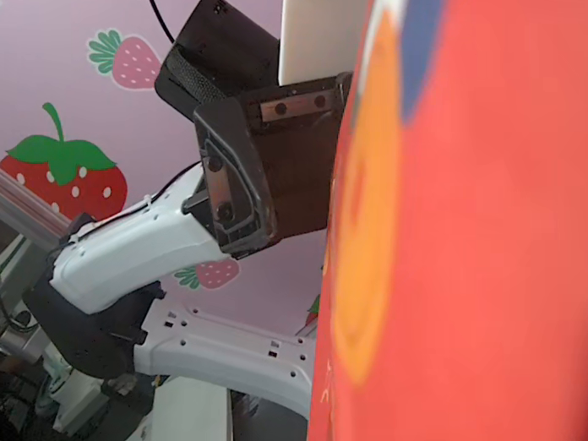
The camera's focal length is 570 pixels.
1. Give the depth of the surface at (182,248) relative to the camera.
approximately 45.4 cm
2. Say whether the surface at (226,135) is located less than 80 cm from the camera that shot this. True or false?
true
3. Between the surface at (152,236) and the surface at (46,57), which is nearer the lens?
the surface at (152,236)
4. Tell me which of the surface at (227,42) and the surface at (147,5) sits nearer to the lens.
the surface at (227,42)
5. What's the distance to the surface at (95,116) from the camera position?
approximately 76.0 cm
